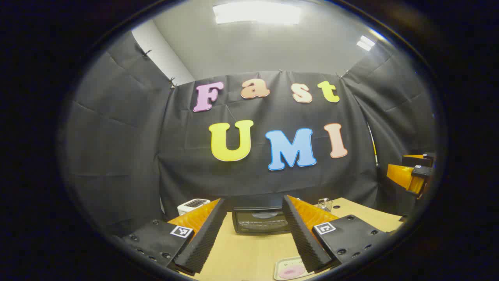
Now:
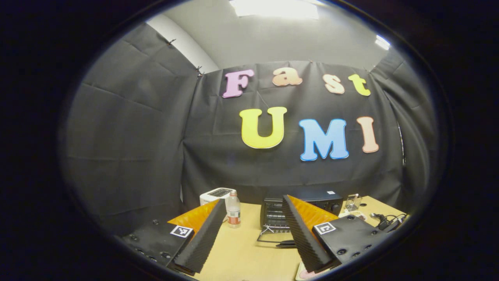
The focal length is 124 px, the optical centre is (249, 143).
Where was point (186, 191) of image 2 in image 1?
[166, 203]
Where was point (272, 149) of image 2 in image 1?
[240, 161]
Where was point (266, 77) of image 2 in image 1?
[235, 90]
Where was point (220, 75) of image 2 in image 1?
[191, 87]
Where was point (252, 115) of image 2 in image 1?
[220, 129]
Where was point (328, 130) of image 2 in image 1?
[294, 140]
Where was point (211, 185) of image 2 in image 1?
[186, 197]
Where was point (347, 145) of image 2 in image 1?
[314, 152]
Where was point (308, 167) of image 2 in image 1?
[277, 175]
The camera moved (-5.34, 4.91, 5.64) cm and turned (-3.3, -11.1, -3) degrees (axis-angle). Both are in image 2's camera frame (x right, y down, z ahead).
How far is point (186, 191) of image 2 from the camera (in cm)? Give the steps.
In image 1: (166, 203)
Lens distortion: too large to triangulate
Depth by eye ≈ 91.4 cm
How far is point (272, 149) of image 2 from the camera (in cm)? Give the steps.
In image 1: (240, 161)
Lens distortion: small
Without the rotation = (240, 161) rotated by (3.3, 11.1, 3) degrees = (263, 154)
Parallax in x = 263 - 272 = -9 px, too small to triangulate
Depth by eye ≈ 83.7 cm
